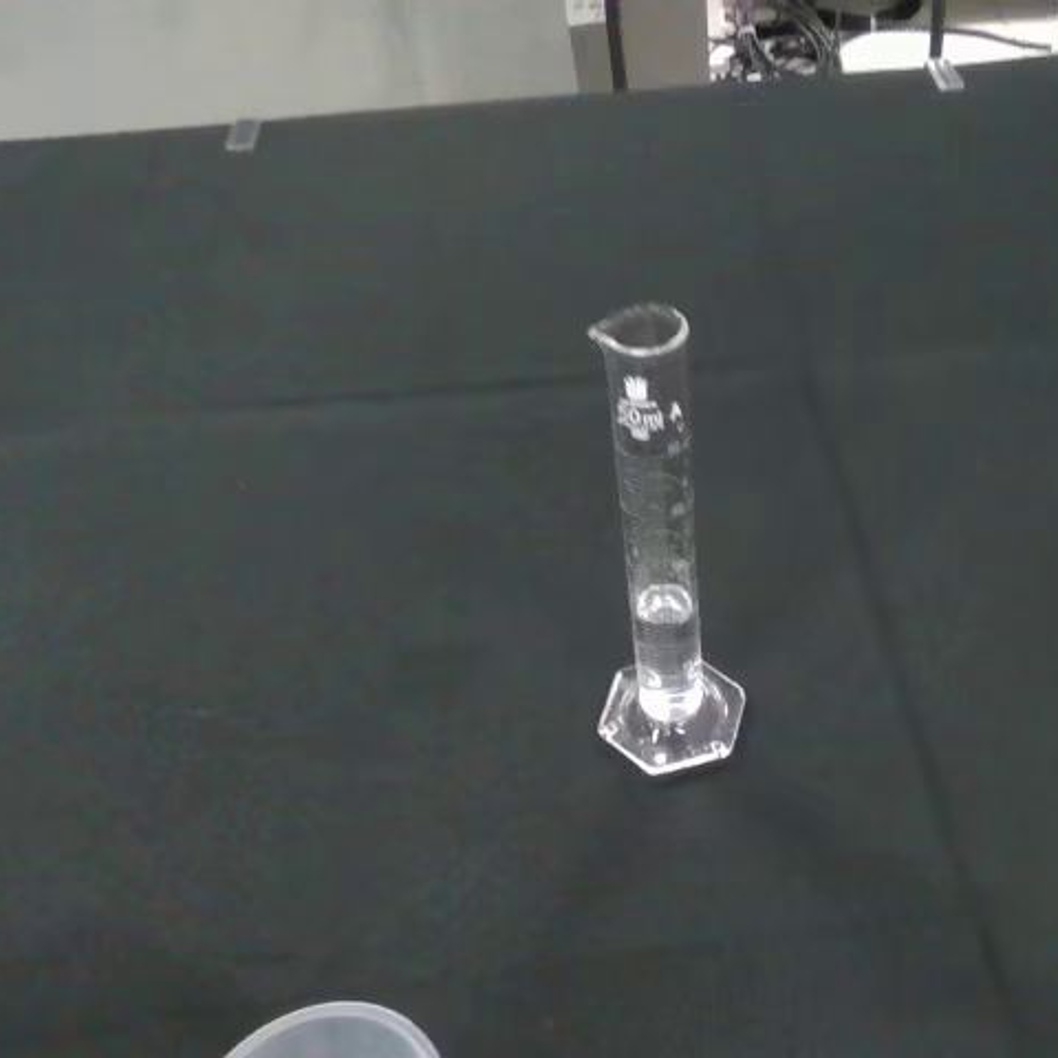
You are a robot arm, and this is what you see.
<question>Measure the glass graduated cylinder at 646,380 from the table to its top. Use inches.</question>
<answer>7.6 inches</answer>
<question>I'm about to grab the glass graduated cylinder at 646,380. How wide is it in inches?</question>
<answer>0.9 inches</answer>
